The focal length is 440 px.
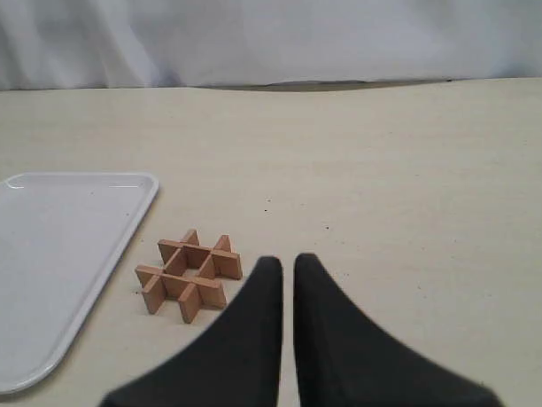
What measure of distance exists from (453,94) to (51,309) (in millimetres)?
557

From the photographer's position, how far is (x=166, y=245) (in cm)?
38.2

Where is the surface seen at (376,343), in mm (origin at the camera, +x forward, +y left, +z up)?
(73, -17, -23)

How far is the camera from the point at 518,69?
626 mm

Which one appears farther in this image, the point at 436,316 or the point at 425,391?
the point at 436,316

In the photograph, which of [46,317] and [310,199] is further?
[310,199]

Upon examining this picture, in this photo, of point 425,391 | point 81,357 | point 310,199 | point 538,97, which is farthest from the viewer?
point 538,97

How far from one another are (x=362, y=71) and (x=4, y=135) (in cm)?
52.6

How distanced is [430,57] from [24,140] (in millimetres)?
585

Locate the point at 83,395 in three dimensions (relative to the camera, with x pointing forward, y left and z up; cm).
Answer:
(29.8, 12.4, -12.7)

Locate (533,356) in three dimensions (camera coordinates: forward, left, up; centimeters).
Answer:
(29.6, -17.4, -10.1)

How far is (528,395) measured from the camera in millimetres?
276

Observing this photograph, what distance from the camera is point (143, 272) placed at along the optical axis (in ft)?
1.160

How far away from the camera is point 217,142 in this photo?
1.836 ft

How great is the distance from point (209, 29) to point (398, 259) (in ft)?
1.491

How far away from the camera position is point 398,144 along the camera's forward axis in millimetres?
520

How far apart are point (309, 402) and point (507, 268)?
0.328 meters

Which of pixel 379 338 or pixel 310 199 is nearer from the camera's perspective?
pixel 379 338

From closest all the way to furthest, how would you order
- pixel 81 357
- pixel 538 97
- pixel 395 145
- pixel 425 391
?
pixel 425 391 → pixel 81 357 → pixel 395 145 → pixel 538 97

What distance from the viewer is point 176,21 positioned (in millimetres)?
646

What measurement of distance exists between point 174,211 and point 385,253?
213 mm

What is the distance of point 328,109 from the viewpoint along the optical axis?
610 millimetres

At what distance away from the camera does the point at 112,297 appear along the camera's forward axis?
0.364 metres
